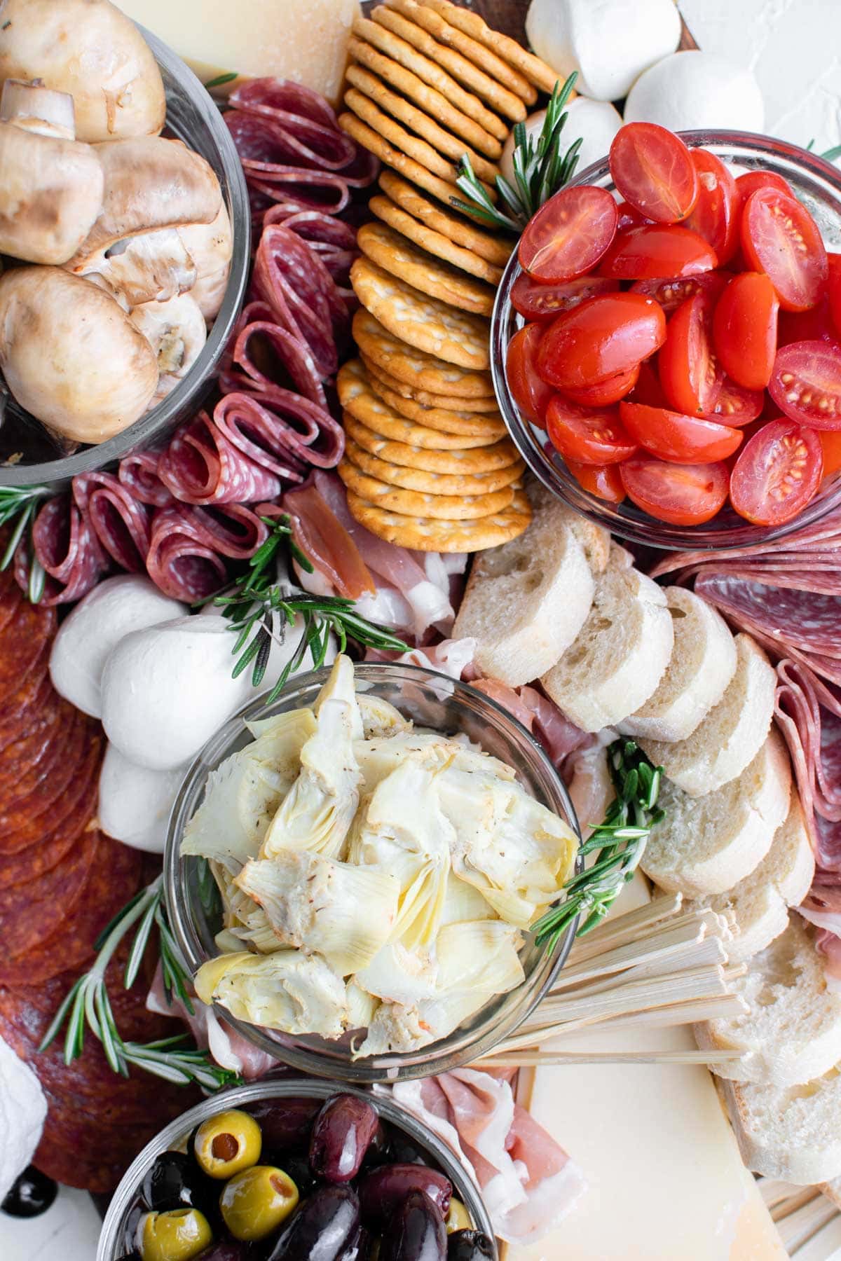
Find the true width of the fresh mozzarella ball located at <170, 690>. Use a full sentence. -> Measured across, the fresh mozzarella ball located at <170, 690> comes to 4.5 centimeters.
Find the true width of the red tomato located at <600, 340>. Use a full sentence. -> Measured across, the red tomato located at <600, 340> comes to 2.0 centimeters.
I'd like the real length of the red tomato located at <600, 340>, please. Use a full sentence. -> The span of the red tomato located at <600, 340> along its longest direction is 3.4 centimeters.
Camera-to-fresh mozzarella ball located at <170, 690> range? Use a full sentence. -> The range from the camera to the fresh mozzarella ball located at <170, 690> is 35.5 centimeters.
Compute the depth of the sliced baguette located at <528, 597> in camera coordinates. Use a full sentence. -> Relative to the camera, the sliced baguette located at <528, 597> sits at a depth of 37.2 centimeters.
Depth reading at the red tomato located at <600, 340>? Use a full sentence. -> The camera sees the red tomato located at <600, 340> at a depth of 33.0 centimeters.
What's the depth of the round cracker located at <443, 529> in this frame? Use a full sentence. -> From the viewpoint of this photo, the round cracker located at <443, 529> is 36.1 centimeters away.
